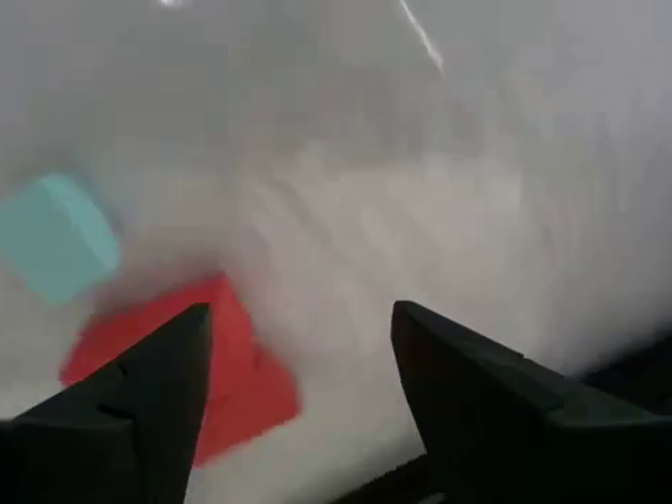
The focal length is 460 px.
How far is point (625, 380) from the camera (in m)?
0.186
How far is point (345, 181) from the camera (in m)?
0.157
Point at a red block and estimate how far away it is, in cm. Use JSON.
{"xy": [224, 356], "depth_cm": 16.2}
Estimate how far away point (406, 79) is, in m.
0.141
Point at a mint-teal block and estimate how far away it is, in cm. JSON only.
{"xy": [48, 234], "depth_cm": 16.9}
